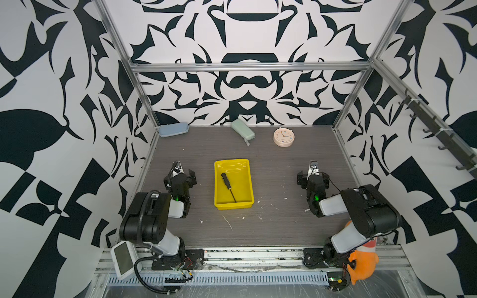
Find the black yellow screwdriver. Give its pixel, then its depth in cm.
(225, 179), 96.2 cm
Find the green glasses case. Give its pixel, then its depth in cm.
(247, 134), 115.4 cm
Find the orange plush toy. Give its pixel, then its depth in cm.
(365, 259), 71.6 cm
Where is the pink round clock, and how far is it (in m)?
(283, 137), 1.143 m
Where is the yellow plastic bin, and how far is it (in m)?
(237, 172), 1.031 m
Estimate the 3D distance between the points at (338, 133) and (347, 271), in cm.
83.3
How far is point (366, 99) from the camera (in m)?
1.00
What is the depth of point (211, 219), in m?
0.86
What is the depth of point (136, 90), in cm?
102.9
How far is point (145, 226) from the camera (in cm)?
45.3
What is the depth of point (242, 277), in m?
0.72
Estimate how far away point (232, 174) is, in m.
1.02
